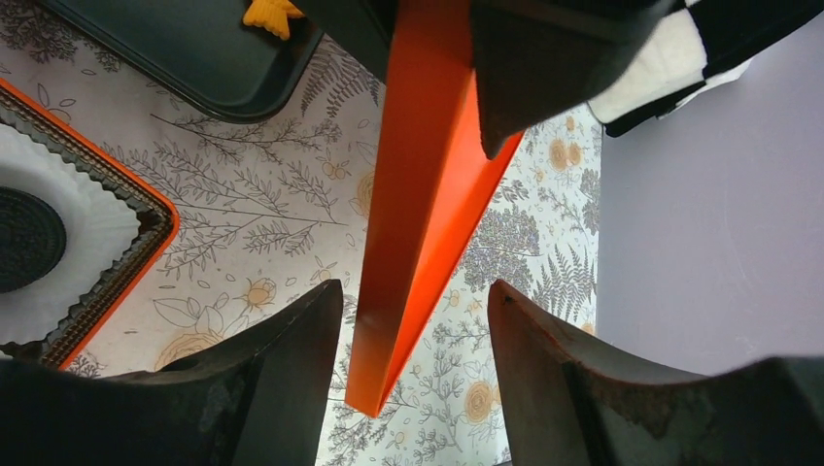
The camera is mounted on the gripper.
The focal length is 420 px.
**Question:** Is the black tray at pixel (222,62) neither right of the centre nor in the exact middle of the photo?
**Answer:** yes

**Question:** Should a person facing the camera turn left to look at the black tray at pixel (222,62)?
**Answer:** no

